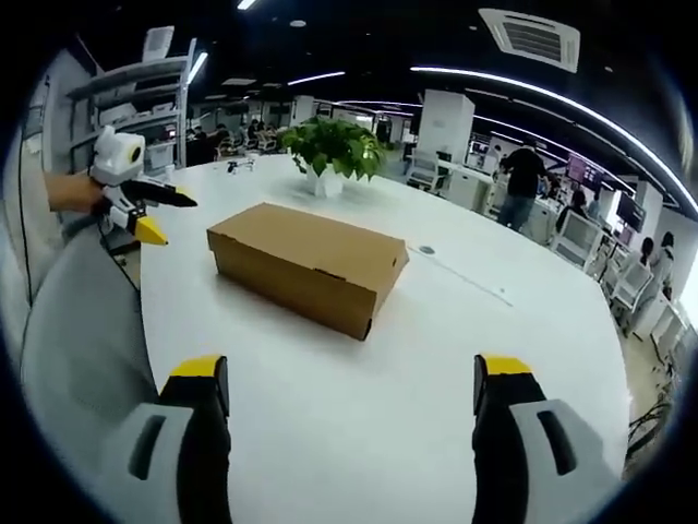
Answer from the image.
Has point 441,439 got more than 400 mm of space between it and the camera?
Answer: no
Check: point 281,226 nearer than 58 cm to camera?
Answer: yes
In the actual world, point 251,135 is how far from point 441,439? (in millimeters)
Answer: about 6830 mm
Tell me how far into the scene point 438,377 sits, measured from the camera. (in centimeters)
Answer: about 25.4 cm
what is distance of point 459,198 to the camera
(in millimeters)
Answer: about 2846 mm
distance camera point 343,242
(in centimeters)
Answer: about 33.8 cm
